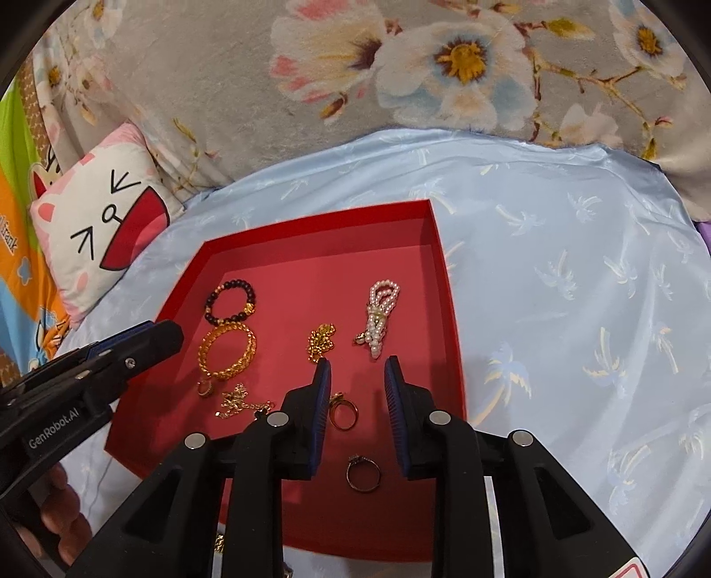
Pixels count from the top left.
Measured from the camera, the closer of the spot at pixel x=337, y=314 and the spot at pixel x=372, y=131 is the spot at pixel x=337, y=314.
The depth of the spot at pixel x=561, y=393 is 13 centimetres.
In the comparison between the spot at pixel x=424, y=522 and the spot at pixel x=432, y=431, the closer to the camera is the spot at pixel x=432, y=431.
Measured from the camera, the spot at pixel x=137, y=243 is 41 centimetres away.
